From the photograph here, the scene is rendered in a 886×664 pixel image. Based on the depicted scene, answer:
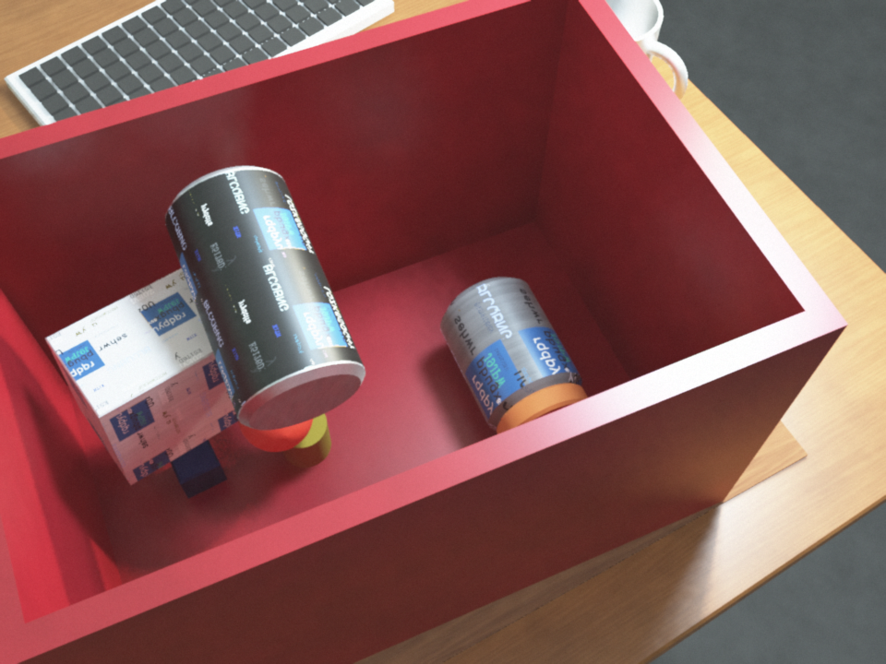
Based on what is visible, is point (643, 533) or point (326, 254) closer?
point (643, 533)

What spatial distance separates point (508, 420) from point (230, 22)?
0.447 metres

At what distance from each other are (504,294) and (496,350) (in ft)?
0.132

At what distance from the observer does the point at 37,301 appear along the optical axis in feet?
1.924

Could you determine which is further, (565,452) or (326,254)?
(326,254)

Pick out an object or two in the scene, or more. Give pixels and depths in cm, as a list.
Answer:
- keyboard (180,49): 81.6 cm
- jar (509,353): 61.1 cm

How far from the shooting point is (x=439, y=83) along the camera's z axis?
1.892ft

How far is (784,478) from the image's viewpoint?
64.7 cm

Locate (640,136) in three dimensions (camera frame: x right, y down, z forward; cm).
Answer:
(10.8, -10.7, 54.0)

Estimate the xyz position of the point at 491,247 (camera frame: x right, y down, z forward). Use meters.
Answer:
(0.036, -0.062, 0.731)

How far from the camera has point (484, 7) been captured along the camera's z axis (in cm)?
54.8

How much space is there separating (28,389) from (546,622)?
0.328 m

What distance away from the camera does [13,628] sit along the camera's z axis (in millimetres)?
373

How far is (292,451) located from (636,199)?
0.856ft

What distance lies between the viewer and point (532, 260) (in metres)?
0.726

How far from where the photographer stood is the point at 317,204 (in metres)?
0.621

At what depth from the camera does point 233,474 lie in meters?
0.638

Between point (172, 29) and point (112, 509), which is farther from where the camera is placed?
point (172, 29)
